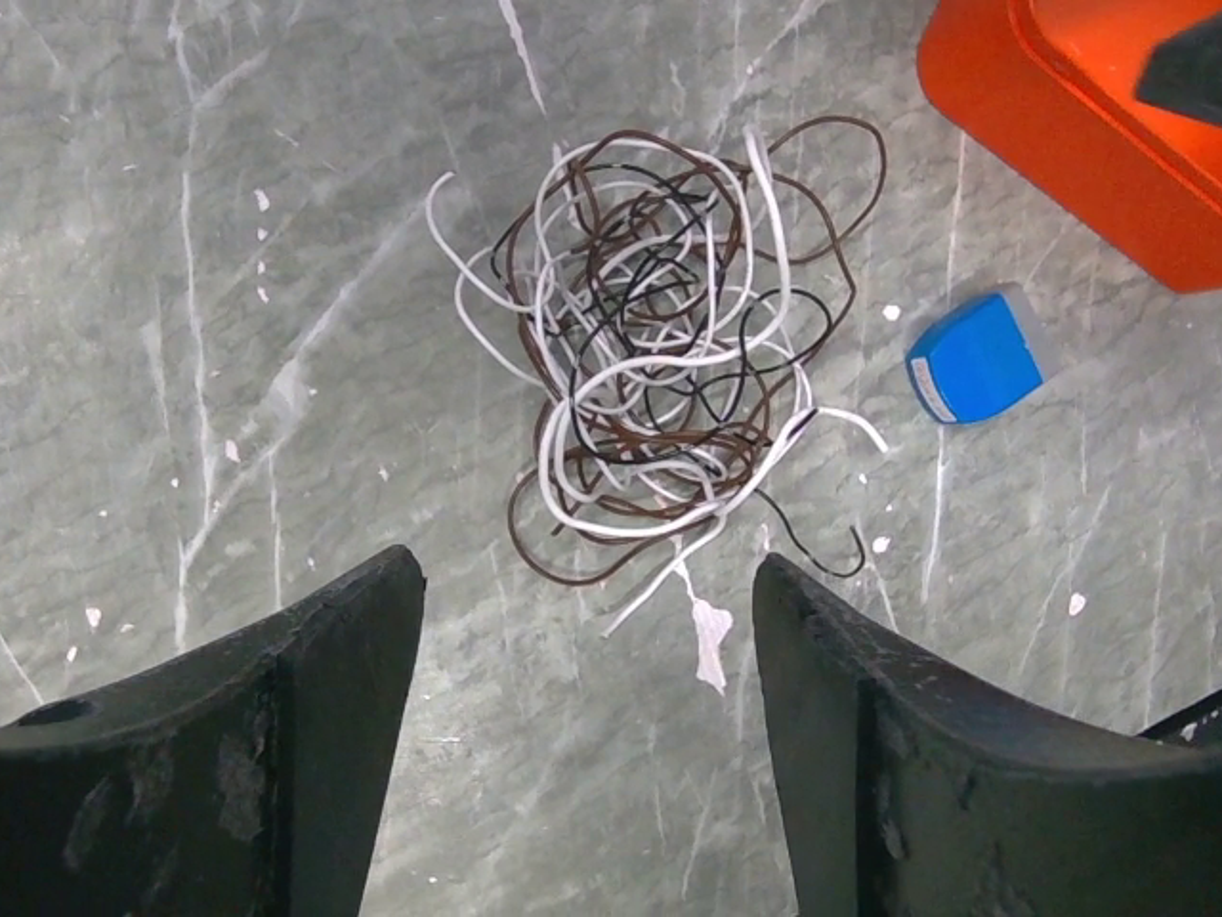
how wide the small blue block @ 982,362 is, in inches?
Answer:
2.3 inches
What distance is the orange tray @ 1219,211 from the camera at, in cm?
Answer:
31.4 centimeters
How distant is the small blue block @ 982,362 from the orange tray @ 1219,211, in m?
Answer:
0.105 meters
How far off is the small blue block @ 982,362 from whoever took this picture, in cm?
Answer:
32.5 centimeters
